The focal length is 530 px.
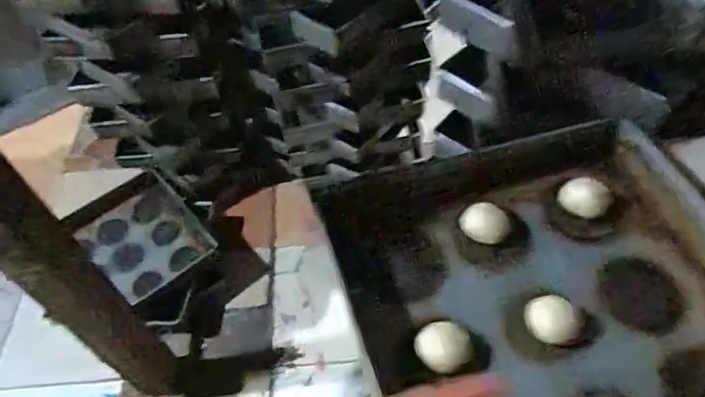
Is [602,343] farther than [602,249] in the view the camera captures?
No

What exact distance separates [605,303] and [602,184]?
0.486 feet

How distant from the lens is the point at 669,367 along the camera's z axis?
1.736 ft

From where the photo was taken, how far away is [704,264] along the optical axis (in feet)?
1.974

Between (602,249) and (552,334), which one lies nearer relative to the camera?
(552,334)

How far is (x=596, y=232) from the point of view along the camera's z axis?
64.6cm

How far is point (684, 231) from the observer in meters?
0.622

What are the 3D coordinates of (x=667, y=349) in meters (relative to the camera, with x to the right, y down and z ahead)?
(0.322, 0.155, 0.544)

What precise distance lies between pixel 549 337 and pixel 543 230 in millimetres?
140

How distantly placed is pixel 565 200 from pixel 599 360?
204 millimetres

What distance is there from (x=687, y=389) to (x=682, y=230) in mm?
193

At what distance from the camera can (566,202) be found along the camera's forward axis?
0.662 m

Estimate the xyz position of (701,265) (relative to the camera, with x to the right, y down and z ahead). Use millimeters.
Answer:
(395, 76, 602)

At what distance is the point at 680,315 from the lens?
1.892 feet

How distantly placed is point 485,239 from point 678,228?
0.227 metres

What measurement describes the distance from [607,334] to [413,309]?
20.5 centimetres

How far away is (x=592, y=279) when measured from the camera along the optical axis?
623 millimetres

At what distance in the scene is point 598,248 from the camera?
639 millimetres

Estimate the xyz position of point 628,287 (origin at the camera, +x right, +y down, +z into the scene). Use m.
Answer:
(0.316, 0.102, 0.610)

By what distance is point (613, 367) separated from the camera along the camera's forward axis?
0.529 meters

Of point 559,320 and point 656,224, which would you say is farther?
point 656,224
